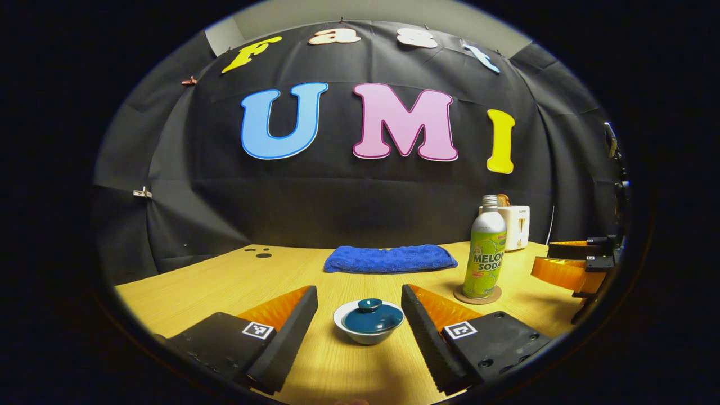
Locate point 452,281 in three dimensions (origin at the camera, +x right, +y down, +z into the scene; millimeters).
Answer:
(185, 163, 294)

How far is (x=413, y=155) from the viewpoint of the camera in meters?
0.529

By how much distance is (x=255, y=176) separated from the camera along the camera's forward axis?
1.790ft

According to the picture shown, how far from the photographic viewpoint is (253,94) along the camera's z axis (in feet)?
1.580

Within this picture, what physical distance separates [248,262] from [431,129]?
0.738 m

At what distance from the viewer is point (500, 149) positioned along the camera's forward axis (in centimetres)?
49.8

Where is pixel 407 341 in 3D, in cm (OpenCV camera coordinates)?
(5.6, 17.2, 14.6)

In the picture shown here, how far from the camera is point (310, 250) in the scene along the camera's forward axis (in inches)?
23.45

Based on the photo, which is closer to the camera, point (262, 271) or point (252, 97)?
point (262, 271)

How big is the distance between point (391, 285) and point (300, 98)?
69.9cm

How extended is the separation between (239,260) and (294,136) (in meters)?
0.480

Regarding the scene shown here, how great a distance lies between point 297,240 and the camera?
1.976ft

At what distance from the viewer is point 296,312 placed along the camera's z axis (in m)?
0.096

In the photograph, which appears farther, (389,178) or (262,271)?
(389,178)

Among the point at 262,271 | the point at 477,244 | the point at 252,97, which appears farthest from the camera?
the point at 252,97

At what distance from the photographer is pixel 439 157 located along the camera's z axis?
0.520 metres

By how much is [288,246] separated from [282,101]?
61.2cm
